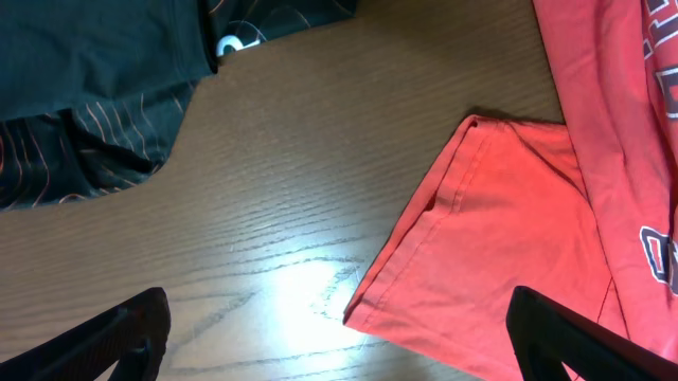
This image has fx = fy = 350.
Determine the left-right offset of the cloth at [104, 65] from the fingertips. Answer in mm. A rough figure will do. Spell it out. Left one hundred fifty-eight millimetres.
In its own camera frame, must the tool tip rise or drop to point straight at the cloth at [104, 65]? Up.
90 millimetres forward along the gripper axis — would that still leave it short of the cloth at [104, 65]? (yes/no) Yes.
